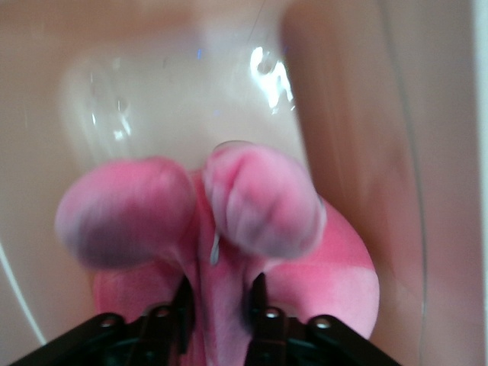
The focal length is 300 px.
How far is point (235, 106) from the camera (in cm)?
23.0
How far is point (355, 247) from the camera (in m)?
0.19
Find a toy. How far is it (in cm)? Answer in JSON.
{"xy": [251, 207], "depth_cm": 16.0}
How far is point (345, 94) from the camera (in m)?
0.22
